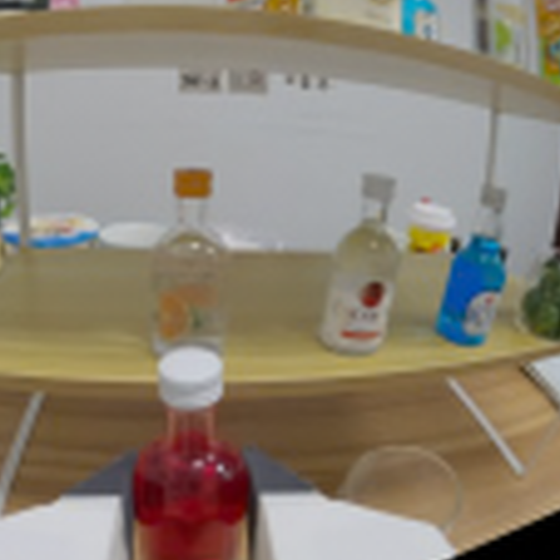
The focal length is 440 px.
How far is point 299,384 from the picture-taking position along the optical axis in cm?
22.0

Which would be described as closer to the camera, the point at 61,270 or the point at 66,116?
the point at 61,270

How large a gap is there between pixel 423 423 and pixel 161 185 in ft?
5.760

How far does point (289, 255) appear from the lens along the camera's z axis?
0.394m

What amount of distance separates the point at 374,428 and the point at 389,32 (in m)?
0.365

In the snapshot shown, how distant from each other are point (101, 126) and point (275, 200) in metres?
0.897

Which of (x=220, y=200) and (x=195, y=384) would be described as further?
(x=220, y=200)

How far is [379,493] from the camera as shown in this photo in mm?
221

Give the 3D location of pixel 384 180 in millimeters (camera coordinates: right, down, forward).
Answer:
(56, -50, 220)

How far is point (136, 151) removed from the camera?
1.832 metres

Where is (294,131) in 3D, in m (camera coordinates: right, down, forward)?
(0.090, -0.697, 1.977)

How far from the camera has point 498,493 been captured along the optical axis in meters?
0.331

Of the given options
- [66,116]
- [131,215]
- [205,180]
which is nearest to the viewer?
[205,180]

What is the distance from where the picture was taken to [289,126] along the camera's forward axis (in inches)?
77.23

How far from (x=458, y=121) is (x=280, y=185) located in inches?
43.86

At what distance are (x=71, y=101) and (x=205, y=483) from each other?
199.1cm

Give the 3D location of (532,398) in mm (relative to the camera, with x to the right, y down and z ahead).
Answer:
(338, 156, 472)

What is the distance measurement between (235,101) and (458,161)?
130.5cm

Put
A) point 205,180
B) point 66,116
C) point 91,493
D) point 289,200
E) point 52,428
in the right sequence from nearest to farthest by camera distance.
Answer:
1. point 91,493
2. point 205,180
3. point 52,428
4. point 66,116
5. point 289,200

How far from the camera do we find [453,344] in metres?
0.266

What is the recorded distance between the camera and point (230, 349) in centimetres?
23.8

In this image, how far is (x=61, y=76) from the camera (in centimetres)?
160.7

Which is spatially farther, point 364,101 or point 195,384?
point 364,101
